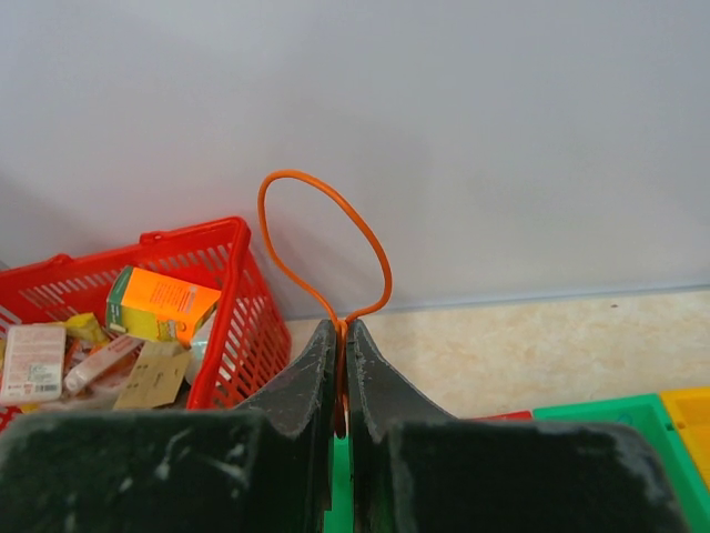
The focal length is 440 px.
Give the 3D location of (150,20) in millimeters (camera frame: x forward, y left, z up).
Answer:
(407, 194, 236)

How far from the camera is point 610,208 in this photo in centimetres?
50.3

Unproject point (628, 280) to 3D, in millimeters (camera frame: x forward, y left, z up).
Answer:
(590, -375, -14)

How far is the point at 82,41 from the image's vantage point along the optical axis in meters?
0.430

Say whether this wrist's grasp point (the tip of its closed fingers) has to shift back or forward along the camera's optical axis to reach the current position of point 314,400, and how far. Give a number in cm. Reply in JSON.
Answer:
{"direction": "back", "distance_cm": 6.7}

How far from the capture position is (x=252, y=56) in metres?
0.420

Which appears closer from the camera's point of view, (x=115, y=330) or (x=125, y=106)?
(x=125, y=106)

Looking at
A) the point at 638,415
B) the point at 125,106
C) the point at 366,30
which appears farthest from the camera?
the point at 125,106

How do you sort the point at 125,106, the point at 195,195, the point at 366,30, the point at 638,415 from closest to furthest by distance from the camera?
the point at 366,30 < the point at 638,415 < the point at 125,106 < the point at 195,195

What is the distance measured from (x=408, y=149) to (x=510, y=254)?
21.5 centimetres

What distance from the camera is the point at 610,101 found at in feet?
1.341

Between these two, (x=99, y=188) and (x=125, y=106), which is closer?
(x=125, y=106)

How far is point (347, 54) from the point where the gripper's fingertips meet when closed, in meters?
0.341

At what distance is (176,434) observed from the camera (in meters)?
0.033

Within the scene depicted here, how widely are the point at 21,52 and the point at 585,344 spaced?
0.731 meters

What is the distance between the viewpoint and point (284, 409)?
0.077 metres

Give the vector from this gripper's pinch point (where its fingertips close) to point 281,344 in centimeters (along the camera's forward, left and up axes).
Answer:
(50.0, 10.6, -9.1)

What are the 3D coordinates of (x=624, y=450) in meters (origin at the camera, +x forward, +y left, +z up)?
(0.033, -0.020, -0.014)

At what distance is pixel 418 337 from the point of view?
64.5cm

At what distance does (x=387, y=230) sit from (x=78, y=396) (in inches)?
19.80

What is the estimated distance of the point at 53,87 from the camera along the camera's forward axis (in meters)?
0.473

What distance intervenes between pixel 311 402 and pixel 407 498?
0.050 m

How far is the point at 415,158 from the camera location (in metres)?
0.485

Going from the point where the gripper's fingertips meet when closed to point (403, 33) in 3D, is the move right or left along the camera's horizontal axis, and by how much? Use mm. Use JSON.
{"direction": "right", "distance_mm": 47}

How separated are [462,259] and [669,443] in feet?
0.996

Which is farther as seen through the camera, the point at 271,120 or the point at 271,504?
the point at 271,120

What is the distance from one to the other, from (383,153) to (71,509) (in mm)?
482
